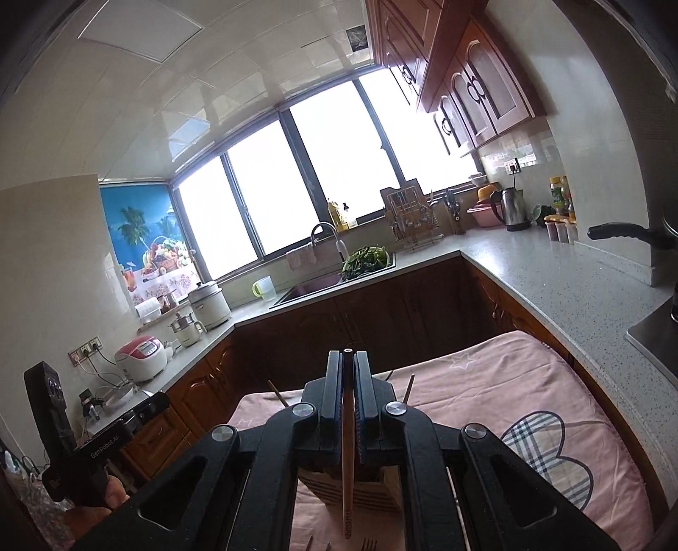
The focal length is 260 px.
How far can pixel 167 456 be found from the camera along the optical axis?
0.792 m

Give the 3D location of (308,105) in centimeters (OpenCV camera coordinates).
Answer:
(-29.9, -154.4, 175.9)

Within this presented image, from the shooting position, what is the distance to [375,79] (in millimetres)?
1596

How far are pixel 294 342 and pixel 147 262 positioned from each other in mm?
1432

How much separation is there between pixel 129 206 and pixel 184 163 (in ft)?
2.387

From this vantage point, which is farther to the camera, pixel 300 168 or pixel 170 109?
pixel 300 168

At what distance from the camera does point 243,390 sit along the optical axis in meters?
1.455

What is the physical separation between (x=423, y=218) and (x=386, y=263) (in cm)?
39.1

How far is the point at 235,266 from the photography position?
2.299 metres

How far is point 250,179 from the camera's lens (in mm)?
2044

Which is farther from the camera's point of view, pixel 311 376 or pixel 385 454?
pixel 311 376

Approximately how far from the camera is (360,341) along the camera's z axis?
1.471 m

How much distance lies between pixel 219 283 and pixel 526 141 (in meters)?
2.516

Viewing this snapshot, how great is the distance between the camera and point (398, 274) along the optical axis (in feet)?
4.275

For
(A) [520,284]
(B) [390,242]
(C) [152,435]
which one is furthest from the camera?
(B) [390,242]

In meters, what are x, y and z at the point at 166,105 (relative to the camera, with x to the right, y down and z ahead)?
(-1.090, -1.134, 0.999)

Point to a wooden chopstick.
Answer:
[348,466]

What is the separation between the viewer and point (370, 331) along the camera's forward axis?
143.8 centimetres
